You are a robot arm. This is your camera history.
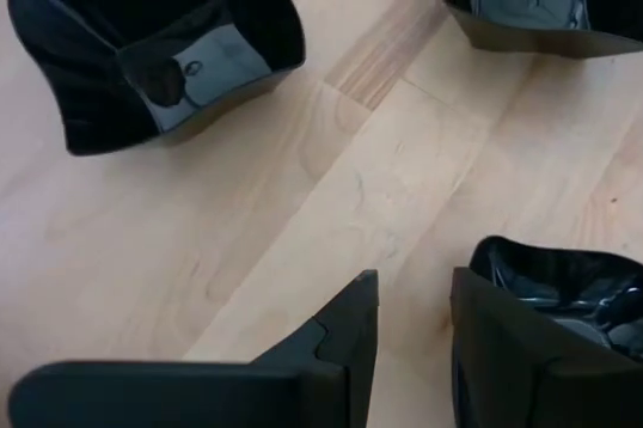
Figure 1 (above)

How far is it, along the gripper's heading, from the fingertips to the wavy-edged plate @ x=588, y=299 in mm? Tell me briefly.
I'd say 15 mm.
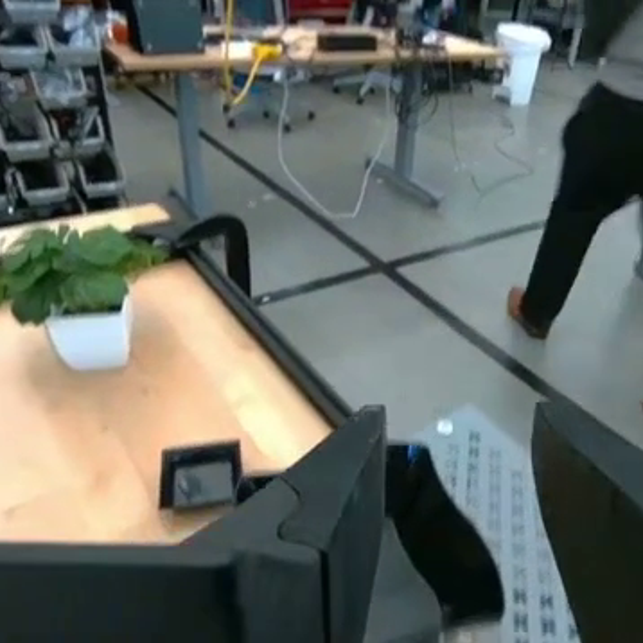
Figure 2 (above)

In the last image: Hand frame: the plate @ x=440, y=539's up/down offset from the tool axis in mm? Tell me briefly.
Shift 109 mm down to line up.
